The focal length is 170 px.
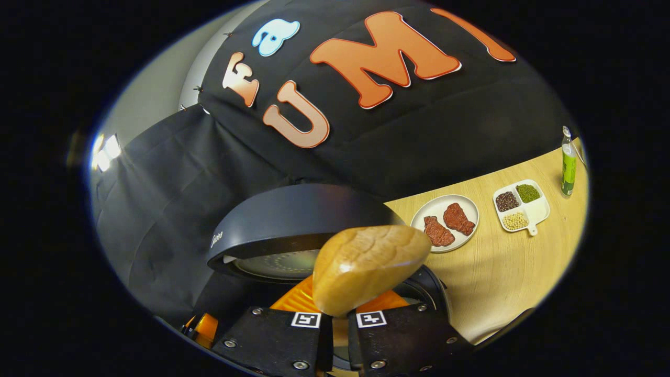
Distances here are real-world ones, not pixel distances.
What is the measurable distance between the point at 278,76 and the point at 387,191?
25.72 inches

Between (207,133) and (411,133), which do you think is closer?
(411,133)

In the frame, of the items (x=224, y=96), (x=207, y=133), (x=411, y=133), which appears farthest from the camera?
(x=207, y=133)

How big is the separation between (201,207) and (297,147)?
533mm

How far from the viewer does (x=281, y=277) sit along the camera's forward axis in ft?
0.68

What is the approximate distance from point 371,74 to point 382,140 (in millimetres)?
247

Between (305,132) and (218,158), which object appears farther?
(218,158)

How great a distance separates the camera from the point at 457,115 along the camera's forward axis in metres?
0.33

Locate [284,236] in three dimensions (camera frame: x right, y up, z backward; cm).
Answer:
(-2.4, -2.3, -7.2)

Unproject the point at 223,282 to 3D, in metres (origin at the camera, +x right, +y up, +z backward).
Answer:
(-0.477, -0.432, -0.488)

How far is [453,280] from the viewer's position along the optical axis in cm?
25.0

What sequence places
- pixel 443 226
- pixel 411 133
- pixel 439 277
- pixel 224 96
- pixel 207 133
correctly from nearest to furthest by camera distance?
pixel 439 277 < pixel 443 226 < pixel 411 133 < pixel 224 96 < pixel 207 133

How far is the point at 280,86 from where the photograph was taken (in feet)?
1.48

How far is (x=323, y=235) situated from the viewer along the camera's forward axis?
0.244 ft

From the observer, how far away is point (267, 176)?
31.65 inches

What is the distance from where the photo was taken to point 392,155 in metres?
0.54

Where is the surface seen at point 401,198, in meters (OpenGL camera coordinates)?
(0.270, -0.027, -0.660)

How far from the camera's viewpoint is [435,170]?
496 millimetres

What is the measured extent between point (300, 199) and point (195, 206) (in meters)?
0.78

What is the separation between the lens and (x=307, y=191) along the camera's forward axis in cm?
9.1

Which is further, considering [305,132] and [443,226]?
[305,132]

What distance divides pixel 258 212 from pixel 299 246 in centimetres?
3.0
